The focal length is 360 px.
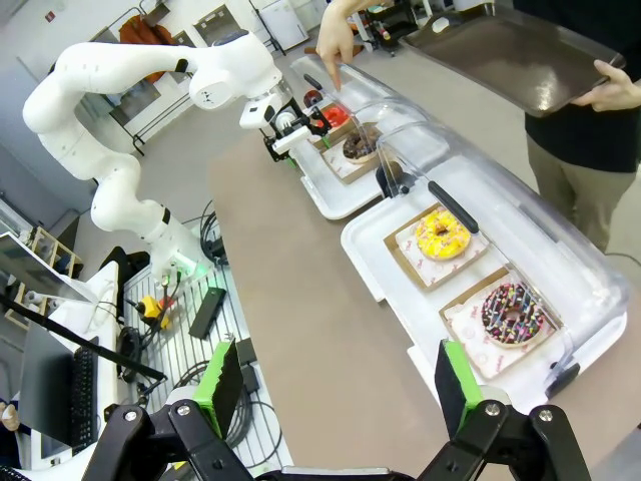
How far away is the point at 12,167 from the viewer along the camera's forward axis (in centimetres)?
316.1

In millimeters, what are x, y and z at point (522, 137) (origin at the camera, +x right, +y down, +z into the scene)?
(1102, -609, 1722)

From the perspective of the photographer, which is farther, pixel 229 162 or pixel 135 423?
pixel 229 162

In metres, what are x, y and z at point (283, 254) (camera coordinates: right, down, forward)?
(-0.078, 0.011, 0.758)

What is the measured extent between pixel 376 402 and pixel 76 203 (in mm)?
4749

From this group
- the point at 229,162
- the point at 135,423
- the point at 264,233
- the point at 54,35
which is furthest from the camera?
the point at 54,35

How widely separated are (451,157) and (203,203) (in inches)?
91.73

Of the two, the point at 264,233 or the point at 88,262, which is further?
the point at 88,262

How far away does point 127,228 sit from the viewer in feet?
2.892

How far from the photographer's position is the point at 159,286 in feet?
3.536

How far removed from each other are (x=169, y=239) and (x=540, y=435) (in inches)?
40.85

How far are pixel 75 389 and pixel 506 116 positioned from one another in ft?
7.966

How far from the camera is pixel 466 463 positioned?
72 mm

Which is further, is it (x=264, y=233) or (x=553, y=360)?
(x=264, y=233)

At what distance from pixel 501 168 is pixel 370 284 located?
0.279 m

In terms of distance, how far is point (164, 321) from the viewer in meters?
0.988

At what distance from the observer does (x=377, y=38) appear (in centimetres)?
284.6

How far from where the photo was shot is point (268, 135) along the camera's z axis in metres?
0.721

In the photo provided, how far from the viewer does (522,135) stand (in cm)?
172.7

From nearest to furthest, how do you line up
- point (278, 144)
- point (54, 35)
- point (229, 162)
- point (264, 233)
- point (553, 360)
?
point (553, 360), point (278, 144), point (264, 233), point (229, 162), point (54, 35)

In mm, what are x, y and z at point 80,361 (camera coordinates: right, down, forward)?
(-786, 367, 965)

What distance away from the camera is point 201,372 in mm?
824

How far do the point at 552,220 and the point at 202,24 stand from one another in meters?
4.204
